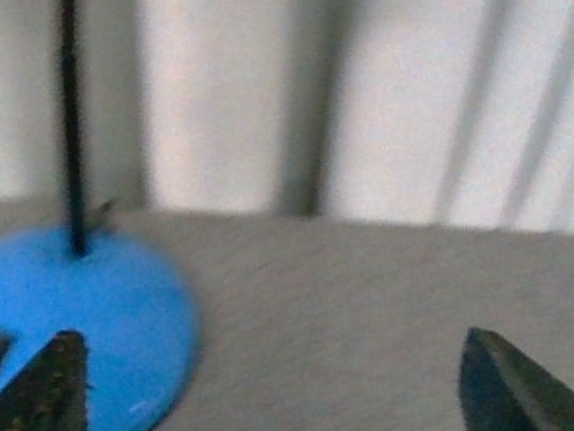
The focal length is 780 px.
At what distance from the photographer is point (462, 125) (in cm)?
39.5

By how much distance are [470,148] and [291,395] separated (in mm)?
156

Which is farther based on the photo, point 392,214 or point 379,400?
point 392,214

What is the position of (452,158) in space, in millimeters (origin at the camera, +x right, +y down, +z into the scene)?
(85, -30, 411)

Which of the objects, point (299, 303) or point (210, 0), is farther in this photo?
point (299, 303)

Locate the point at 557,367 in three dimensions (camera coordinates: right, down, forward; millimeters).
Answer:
(122, 69, 371)

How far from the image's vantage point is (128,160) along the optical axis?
43.9 centimetres

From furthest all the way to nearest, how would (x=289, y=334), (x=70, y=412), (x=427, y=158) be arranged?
(x=427, y=158), (x=289, y=334), (x=70, y=412)

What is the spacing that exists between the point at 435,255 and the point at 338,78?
0.353ft

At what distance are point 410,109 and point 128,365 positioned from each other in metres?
0.183

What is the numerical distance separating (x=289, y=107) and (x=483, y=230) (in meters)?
0.128

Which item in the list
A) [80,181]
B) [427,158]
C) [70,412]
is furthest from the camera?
[427,158]

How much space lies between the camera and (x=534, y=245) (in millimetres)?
435

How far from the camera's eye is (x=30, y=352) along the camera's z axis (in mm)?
320

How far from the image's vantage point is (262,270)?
407 mm

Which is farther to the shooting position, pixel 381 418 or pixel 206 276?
pixel 206 276

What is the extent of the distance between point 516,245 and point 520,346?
0.072m

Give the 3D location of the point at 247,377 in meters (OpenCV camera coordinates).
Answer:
(-0.019, 0.073, 0.355)

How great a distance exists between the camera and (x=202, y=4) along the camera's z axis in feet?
1.137

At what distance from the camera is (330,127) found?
0.430 m

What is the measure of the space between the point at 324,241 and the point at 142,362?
0.132 metres

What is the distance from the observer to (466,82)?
0.374 metres

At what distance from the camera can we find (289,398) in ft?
1.142
